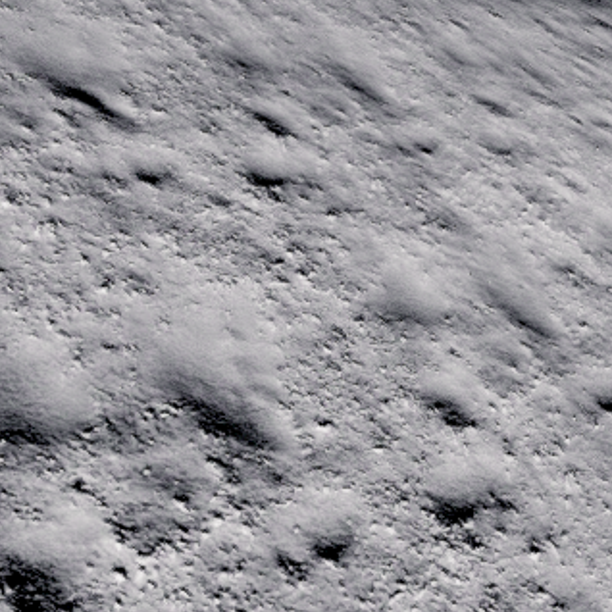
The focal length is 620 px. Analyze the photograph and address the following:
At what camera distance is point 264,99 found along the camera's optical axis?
8065 millimetres

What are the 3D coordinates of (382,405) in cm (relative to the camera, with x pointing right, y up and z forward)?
(74, -99, 614)

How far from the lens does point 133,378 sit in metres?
5.23

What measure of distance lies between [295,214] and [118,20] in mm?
3527

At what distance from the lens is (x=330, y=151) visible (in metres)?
7.98

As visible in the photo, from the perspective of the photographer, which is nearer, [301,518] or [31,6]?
[301,518]

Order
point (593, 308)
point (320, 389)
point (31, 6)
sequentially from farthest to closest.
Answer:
point (593, 308)
point (31, 6)
point (320, 389)

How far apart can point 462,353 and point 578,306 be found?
225 centimetres

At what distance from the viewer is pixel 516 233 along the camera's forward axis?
28.1 feet

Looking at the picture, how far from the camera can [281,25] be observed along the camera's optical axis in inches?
364

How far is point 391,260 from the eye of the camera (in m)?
7.31

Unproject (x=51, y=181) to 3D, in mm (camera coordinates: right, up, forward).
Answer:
(-2532, 1225, 5989)

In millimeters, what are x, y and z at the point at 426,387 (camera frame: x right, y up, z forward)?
(1241, -858, 6492)

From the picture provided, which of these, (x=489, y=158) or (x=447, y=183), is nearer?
(x=447, y=183)

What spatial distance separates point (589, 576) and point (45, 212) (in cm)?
629

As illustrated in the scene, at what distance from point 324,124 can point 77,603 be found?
20.8 feet

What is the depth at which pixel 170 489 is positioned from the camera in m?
4.86

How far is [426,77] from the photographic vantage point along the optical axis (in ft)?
32.6

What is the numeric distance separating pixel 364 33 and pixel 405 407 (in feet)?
21.6

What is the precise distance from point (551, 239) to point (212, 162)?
4.86 meters

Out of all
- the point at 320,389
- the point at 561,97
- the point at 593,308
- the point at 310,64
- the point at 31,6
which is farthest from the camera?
the point at 561,97

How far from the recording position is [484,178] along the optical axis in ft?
29.4

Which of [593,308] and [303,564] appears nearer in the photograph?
[303,564]
